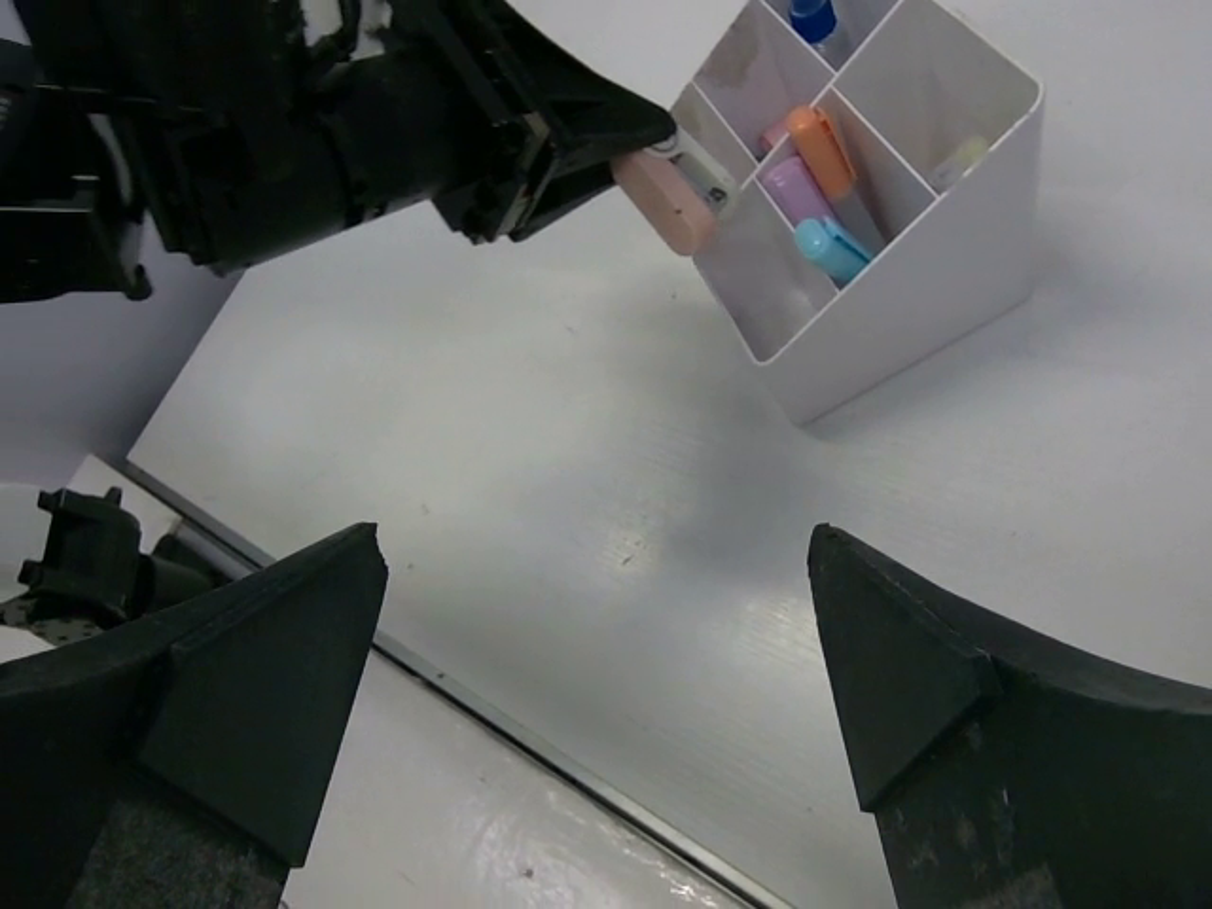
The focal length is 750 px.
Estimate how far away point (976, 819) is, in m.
0.08
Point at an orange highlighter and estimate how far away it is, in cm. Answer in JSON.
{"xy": [819, 142], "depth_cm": 34.8}
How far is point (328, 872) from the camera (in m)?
0.43
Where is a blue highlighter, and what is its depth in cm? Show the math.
Location: (826, 245)
Edges: (804, 222), (856, 274)
Span in the image = sqrt((856 - 804)^2 + (274 - 222)^2) = 74 px
Physical span ≈ 3.3 cm
Depth = focal length * physical span / span in the image = 750 * 3.3 / 74 = 33.4 cm
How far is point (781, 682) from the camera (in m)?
0.36
